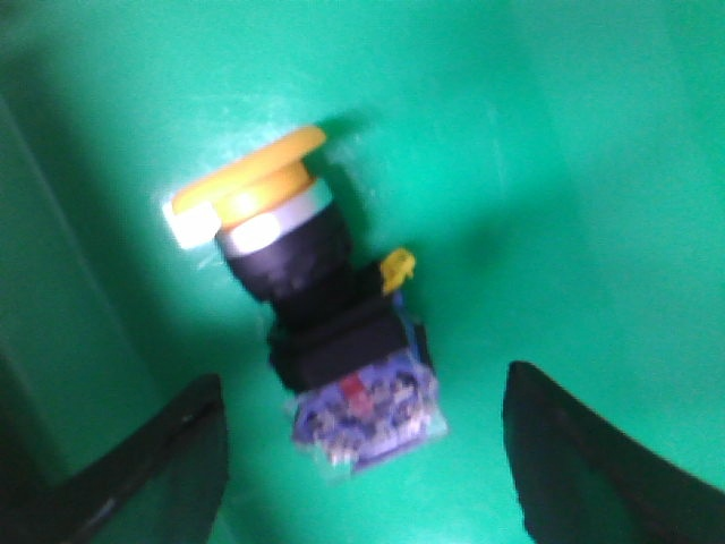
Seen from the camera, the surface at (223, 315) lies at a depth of 0.160 m.
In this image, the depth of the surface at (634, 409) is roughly 0.164 m.
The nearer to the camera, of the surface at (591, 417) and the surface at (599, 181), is the surface at (591, 417).
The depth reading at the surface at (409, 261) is 0.145 m.
